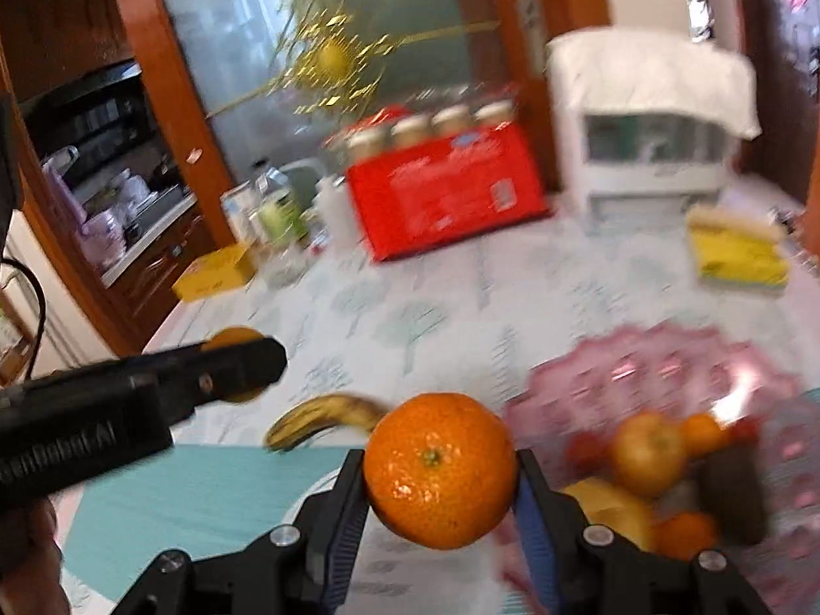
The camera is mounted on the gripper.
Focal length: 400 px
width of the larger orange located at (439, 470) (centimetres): 4.2
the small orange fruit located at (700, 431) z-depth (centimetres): 25.0
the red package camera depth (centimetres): 54.1
